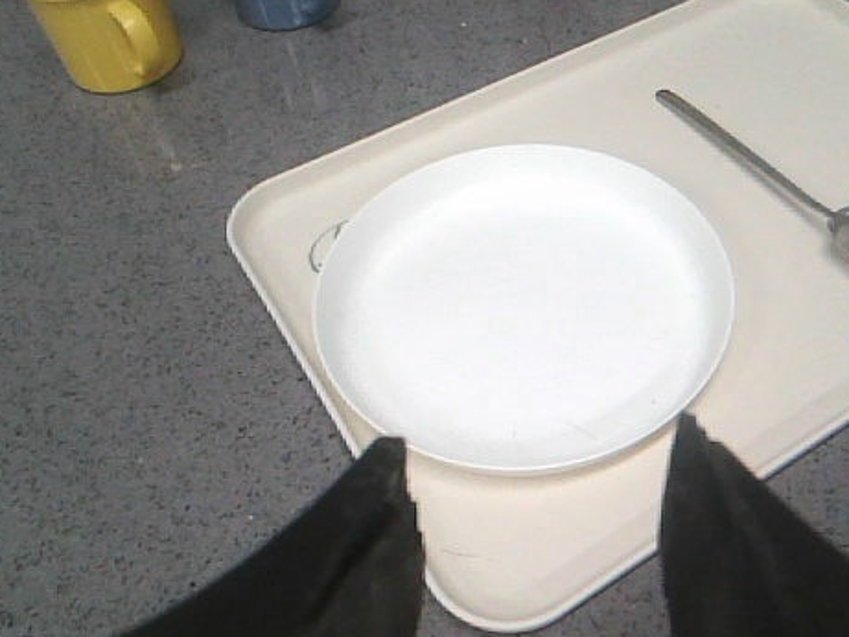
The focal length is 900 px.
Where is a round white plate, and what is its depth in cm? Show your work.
Location: (523, 306)
Edge pixels: (315, 309), (732, 309)
Apparent size = 732 − 315 = 417 px
Actual size ≈ 18.0 cm
Depth = focal length × actual size / apparent size = 900 × 18.0 / 417 = 38.8 cm
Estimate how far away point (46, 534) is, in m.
0.352
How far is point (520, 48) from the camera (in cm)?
54.5
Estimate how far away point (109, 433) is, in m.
0.380
